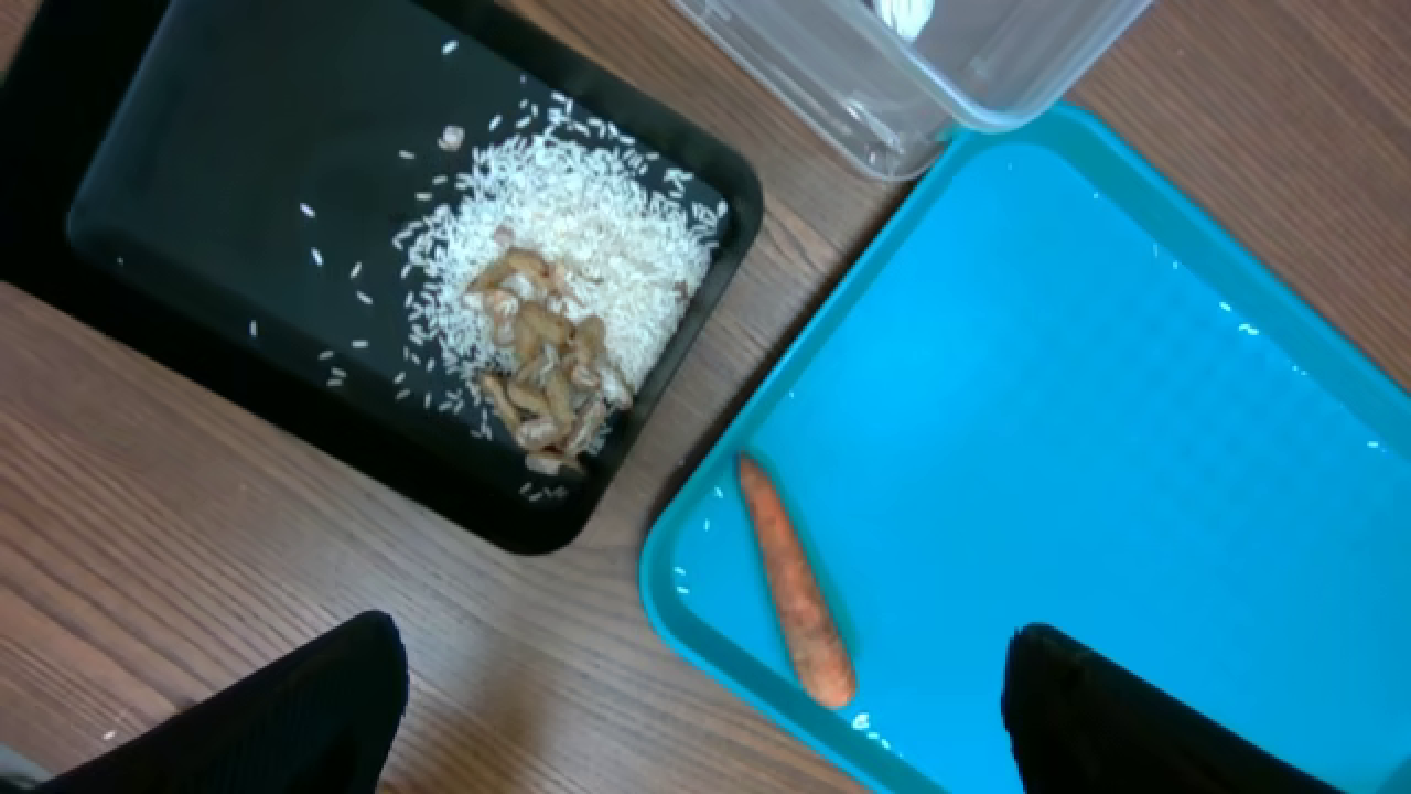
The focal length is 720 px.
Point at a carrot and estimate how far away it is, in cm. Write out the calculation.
Position in the image: (810, 631)
Endpoints: (739, 468), (840, 706)
Span in pixels = sqrt((840 - 739)^2 + (706 - 468)^2) = 259 px
Physical span: about 11.9 cm
Depth = focal length * physical span / span in pixels = 720 * 11.9 / 259 = 33.1 cm
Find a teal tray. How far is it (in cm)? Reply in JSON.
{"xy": [1081, 440], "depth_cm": 34.3}
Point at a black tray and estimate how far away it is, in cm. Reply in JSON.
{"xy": [164, 298], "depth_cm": 31.1}
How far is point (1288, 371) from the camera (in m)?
0.34
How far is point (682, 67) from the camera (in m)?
0.31
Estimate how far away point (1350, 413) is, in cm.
34.8
